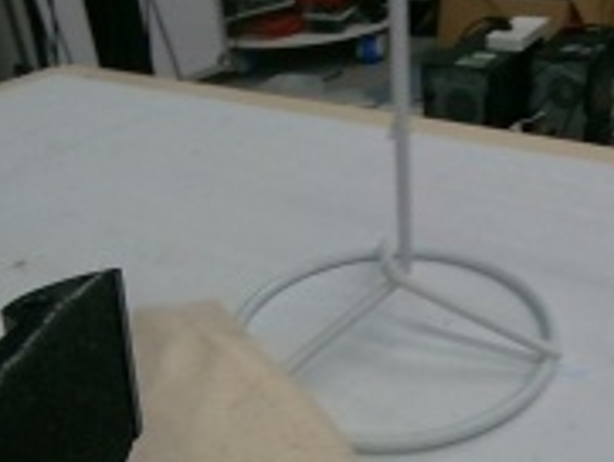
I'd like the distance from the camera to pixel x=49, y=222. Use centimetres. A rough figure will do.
44 centimeters
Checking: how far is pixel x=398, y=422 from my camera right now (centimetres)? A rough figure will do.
26 centimeters
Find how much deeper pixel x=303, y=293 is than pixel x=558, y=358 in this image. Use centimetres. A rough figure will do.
7 centimeters
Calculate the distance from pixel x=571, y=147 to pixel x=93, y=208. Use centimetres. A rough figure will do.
30 centimeters
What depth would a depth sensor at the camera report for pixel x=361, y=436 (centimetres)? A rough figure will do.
26 centimeters
